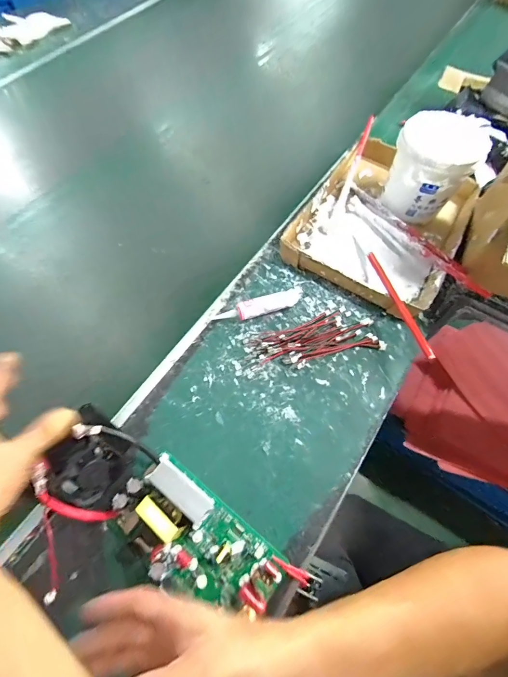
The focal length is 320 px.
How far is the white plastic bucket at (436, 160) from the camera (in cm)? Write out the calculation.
Edges: (471, 116), (386, 209)
Real span ≈ 20.0 cm
Span in pixels = √((471 - 386)² + (209 - 116)²) = 126 px
Depth = focal length × real span / span in pixels = 320 × 20.0 / 126 = 50.8 cm
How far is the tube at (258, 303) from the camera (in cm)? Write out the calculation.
Edges: (211, 320), (302, 294)
Real span ≈ 13.7 cm
Span in pixels = √((302 - 211)² + (320 - 294)²) = 95 px
Depth = focal length × real span / span in pixels = 320 × 13.7 / 95 = 46.1 cm
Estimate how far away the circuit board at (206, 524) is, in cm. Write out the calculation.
Edges: (142, 476), (273, 593)
Real span ≈ 18.0 cm
Span in pixels = √((273 - 142)² + (593 - 476)²) = 176 px
Depth = focal length × real span / span in pixels = 320 × 18.0 / 176 = 32.7 cm
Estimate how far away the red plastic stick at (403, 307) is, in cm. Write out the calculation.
Edges: (368, 254), (432, 359)
Real span ≈ 16.6 cm
Span in pixels = √((432 - 368)² + (359 - 254)²) = 123 px
Depth = focal length × real span / span in pixels = 320 × 16.6 / 123 = 43.2 cm
